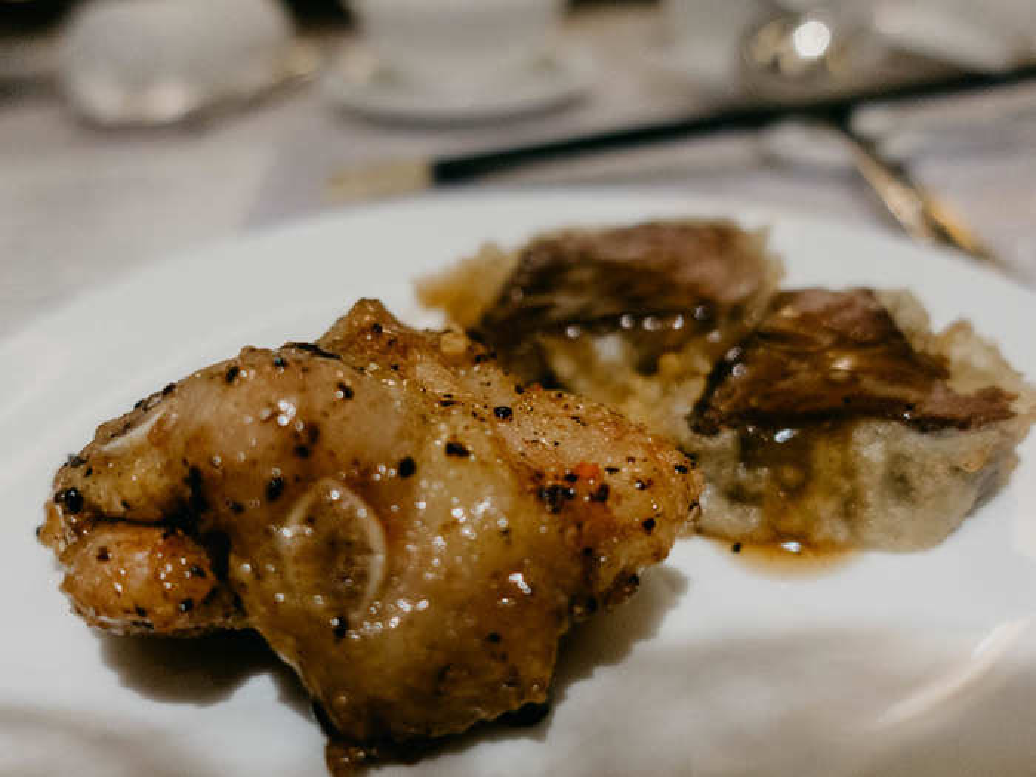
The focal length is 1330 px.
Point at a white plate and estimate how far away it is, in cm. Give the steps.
Location: (453, 102)
Edges: (326, 93), (589, 85)
Apparent span = √((589 - 326)² + (93 - 85)²) = 263 px
Actual span ≈ 12.5 cm
Distance = focal length × actual span / apparent span = 1330 × 12.5 / 263 = 63.2 cm
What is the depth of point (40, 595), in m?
0.320
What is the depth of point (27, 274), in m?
0.491
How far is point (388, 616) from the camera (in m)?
0.295
